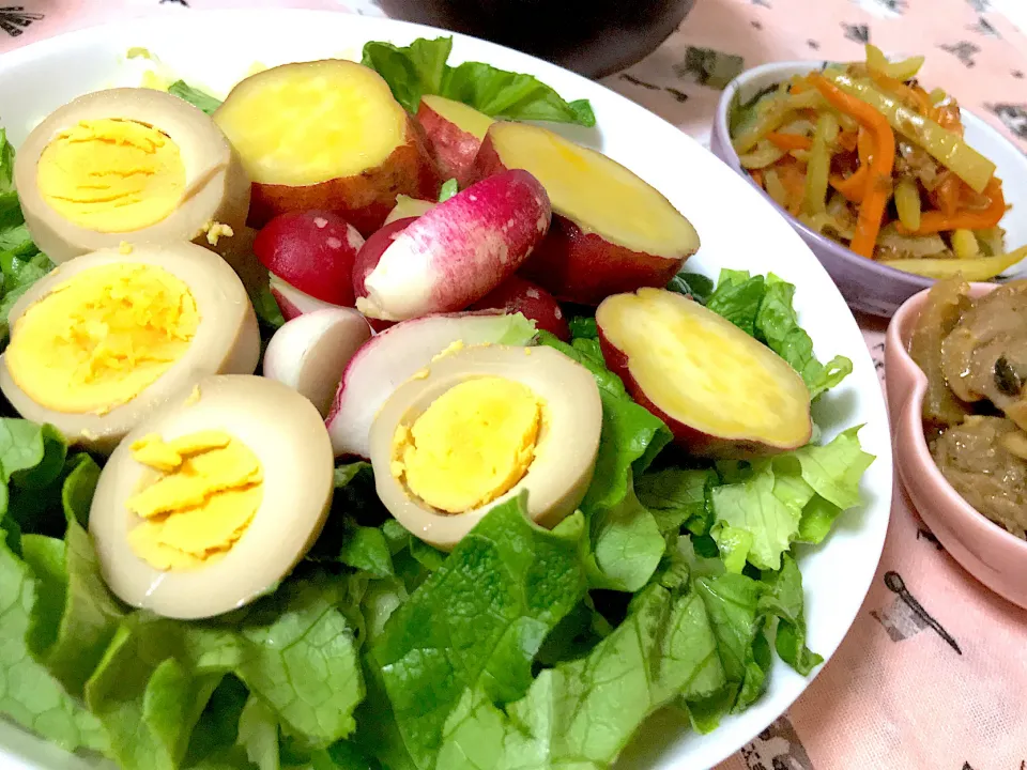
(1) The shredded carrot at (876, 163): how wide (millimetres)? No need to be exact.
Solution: 7
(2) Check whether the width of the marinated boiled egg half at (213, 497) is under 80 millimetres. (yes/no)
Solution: yes
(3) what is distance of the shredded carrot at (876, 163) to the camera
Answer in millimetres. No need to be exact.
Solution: 305
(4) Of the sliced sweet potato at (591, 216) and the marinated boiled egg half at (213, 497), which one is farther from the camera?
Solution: sliced sweet potato
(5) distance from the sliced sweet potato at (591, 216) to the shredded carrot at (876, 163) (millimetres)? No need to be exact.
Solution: 114
